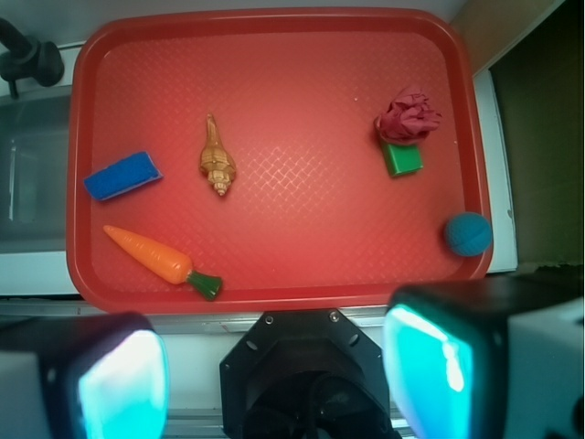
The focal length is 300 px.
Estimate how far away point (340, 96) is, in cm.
30.1
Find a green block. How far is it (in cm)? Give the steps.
Position in the image: (403, 159)
Opposite edges: (387, 161), (420, 152)
Size in pixels = √((420 - 387)² + (161 - 152)²) = 34 px
Actual size ≈ 3.3 cm
Distance = focal length · actual size / size in pixels = 300 · 3.3 / 34 = 29.1 cm
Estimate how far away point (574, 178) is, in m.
0.232
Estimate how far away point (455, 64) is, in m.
0.298
